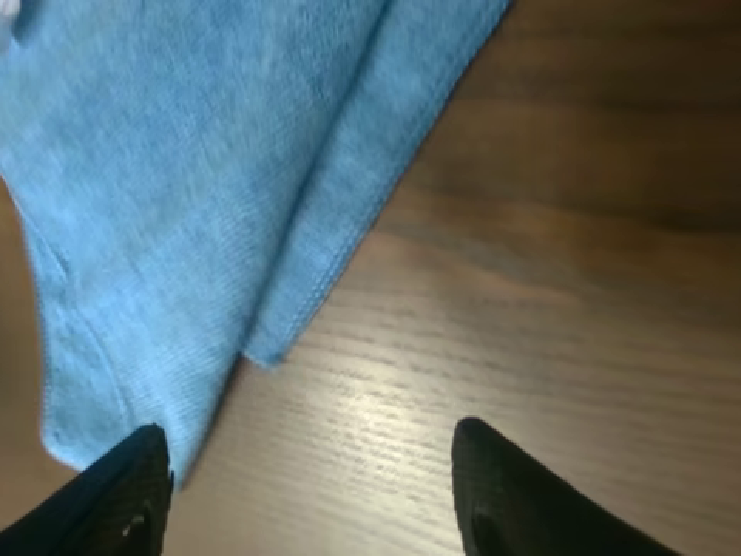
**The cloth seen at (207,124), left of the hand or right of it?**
Left

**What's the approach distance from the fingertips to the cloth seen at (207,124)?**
Around 87mm

